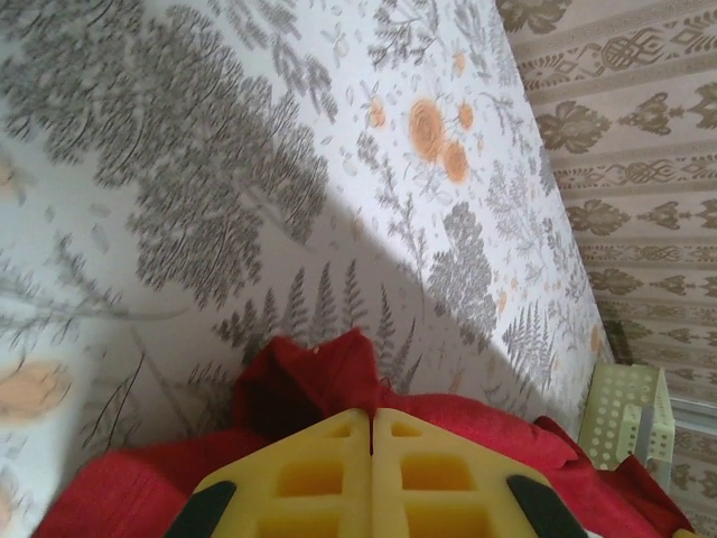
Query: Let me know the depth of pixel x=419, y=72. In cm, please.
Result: 28.0
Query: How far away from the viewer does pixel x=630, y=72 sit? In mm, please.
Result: 374
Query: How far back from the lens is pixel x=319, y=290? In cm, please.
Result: 22.6
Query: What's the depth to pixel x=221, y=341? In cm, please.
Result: 18.5
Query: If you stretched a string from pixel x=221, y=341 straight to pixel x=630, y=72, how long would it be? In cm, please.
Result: 40.2
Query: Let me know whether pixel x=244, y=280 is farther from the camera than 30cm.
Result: No
